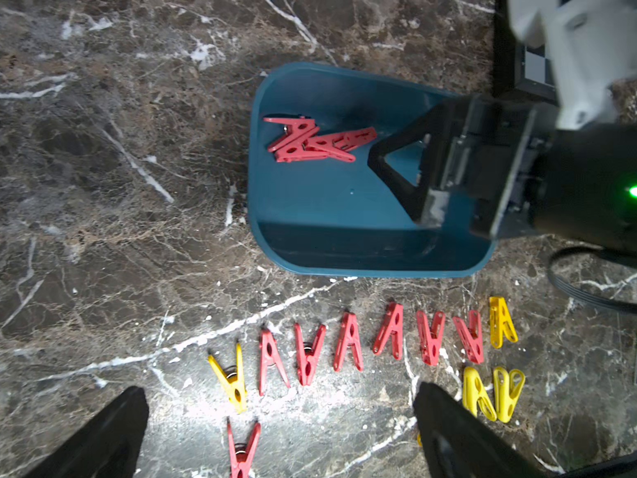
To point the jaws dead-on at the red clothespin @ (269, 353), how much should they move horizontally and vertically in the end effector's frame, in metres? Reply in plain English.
It's 0.008 m left and 0.122 m down.
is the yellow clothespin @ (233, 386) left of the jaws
Yes
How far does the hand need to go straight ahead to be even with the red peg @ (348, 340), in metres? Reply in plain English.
Approximately 0.145 m.
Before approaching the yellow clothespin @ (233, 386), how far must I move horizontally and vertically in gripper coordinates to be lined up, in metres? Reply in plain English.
Move 0.040 m left and 0.136 m down.
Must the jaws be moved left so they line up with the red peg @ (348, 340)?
No
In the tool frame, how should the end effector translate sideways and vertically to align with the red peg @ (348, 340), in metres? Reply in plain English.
You'd move 0.072 m right and 0.124 m down.
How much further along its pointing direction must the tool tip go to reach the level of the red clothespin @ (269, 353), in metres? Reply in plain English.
The red clothespin @ (269, 353) is 0.127 m ahead.
